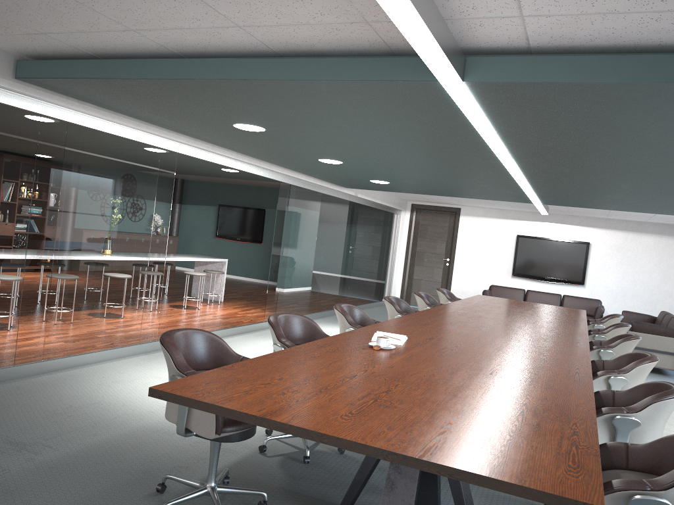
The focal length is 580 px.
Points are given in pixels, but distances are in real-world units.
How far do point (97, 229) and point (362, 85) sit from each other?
2788mm

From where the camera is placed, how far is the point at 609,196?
6.18 meters

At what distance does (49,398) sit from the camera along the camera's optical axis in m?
3.82

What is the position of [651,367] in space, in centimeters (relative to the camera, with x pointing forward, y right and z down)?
(361, 195, 71)

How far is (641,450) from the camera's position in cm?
208

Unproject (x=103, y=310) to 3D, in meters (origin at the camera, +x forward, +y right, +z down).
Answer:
(4.85, -1.94, 0.48)

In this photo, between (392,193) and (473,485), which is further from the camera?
(392,193)

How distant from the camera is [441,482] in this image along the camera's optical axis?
3.20 m

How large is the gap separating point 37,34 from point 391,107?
2015mm

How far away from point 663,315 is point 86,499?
27.9 ft

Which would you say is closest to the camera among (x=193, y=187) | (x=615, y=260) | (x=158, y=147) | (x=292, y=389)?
(x=292, y=389)

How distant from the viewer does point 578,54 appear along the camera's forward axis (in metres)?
2.44

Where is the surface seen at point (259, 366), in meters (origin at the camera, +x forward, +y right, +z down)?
(2.39, -0.32, 0.47)

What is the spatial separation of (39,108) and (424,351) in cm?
309

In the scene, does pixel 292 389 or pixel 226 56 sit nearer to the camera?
pixel 292 389

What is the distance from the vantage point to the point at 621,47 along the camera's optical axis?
242 cm

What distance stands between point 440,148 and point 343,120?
987 millimetres

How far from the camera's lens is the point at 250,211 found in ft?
44.6

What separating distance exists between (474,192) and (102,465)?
5685mm

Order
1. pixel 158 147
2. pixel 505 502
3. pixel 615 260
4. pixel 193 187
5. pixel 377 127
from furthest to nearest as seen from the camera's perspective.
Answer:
1. pixel 193 187
2. pixel 615 260
3. pixel 158 147
4. pixel 377 127
5. pixel 505 502

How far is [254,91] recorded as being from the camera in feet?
10.8

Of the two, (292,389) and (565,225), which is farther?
(565,225)

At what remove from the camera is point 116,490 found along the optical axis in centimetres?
267
